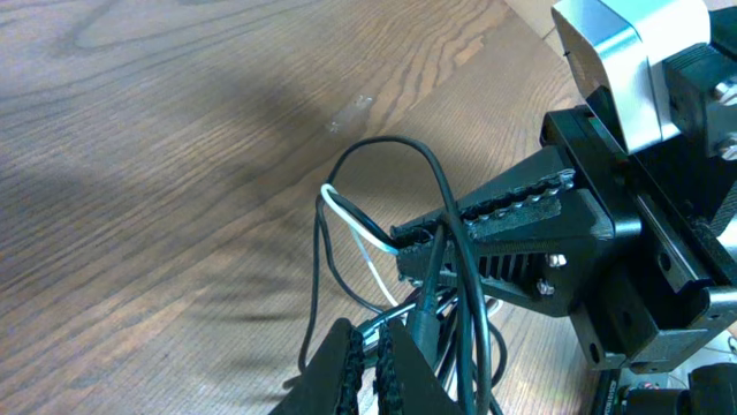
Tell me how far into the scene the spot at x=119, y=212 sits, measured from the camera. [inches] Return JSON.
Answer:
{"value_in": 11.7}
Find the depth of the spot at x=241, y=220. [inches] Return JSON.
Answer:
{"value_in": 13.2}
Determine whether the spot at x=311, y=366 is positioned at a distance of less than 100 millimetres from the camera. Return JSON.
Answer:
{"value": true}
